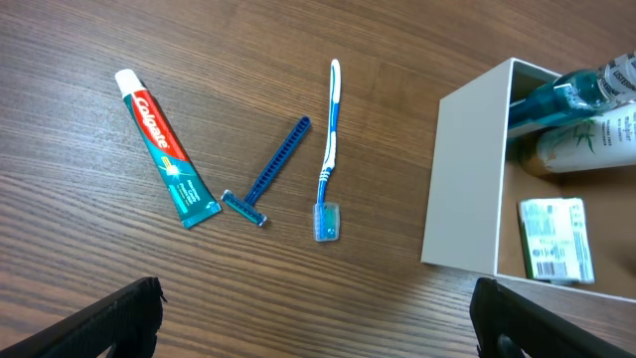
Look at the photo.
How far forward, along the gripper's axis, is the toothbrush seen at (325,209) from the tips of the jaws? Answer in m. Answer: 0.197 m
gripper pushed 0.08 m where it points... still short of the toothpaste tube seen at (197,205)? Answer: yes
left or right of the jaws: the blue razor seen at (241,205) Answer: left
